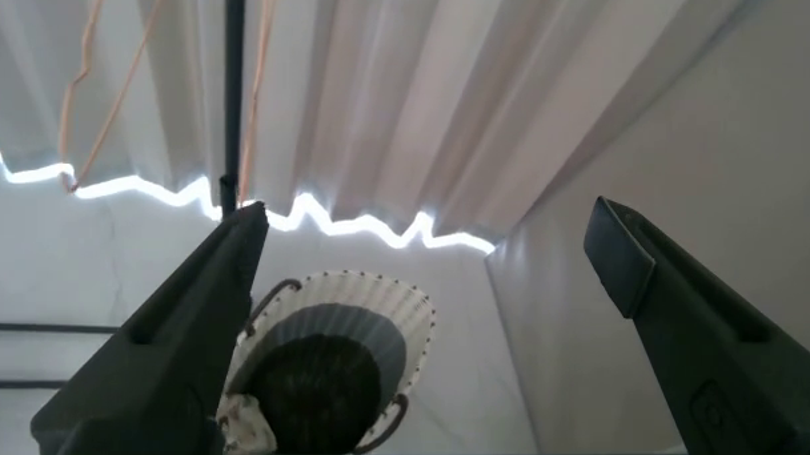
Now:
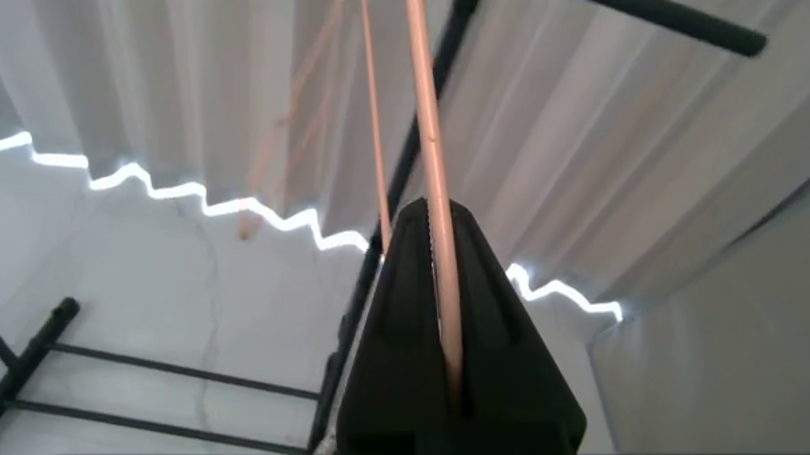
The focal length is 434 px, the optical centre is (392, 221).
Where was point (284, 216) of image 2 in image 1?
[175, 190]
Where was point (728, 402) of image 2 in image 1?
[601, 310]
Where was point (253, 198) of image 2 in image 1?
[136, 176]
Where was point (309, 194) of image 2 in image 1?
[196, 164]
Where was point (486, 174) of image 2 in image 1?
[370, 124]
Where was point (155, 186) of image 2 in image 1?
[13, 169]
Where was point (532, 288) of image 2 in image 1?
[434, 235]
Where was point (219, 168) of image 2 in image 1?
[89, 144]
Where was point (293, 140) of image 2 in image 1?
[164, 106]
